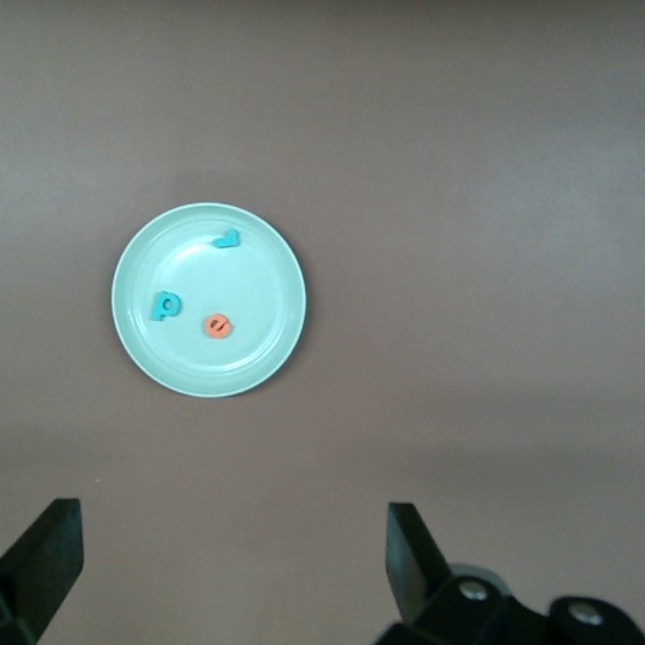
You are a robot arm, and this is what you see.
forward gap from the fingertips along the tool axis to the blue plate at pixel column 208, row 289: 0.392 m.
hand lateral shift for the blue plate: 0.053 m left.
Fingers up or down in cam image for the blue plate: Up.
